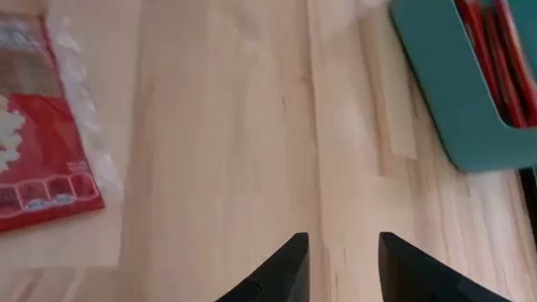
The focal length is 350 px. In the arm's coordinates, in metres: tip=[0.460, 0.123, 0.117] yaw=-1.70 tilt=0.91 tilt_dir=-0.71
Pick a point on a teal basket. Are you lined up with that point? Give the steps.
Teal basket: at (485, 145)
Where the gripper would land, going straight down: (207, 278)
Offset right in the picture ~ 0.259 m
Offset up in the picture ~ 0.146 m
Picture right, in the arm's axes = (cos(yaw), sin(yaw)) = (cos(-1.70), sin(-1.70)) = (-0.129, -0.992)
Picture up, in the arm's axes = (-sin(yaw), cos(yaw)) = (0.992, -0.129)
Move = offset right * picture right + offset up * picture up = 0.259 * (-0.129, -0.992) + 0.146 * (0.992, -0.129) = (0.111, -0.276) m
New position = tip + move = (0.460, 0.123) + (0.111, -0.276) = (0.571, -0.153) m
Length of the move = sqrt(0.111**2 + (-0.276)**2) = 0.297 m
Lined up (within 0.02 m)? 0.297 >= 0.02, so no
